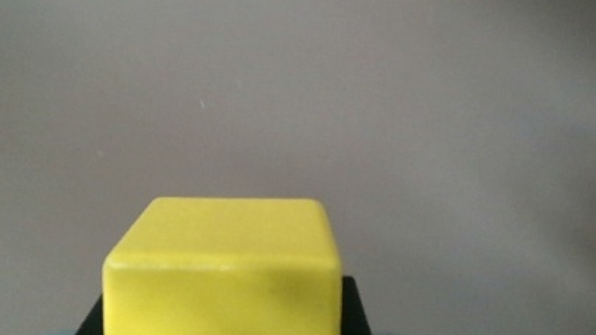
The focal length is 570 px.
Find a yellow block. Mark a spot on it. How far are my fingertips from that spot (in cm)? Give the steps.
Where the fingertips would meet: at (237, 307), depth ≈ 16.4 cm
Yellow block: at (223, 285), depth ≈ 11.8 cm
Forward = object depth - fingertip depth = 11.8 - 16.4 = -4.6 cm
Right of the fingertips ≈ 0.0 cm
Down from the fingertips ≈ -2.1 cm
Straight-line distance = √(forward² + right² + down²) = √((-4.6)² + 0.0² + (-2.1)²) = 5.1 cm
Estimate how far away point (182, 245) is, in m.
0.124
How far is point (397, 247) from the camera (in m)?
0.487
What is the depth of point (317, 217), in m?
0.153
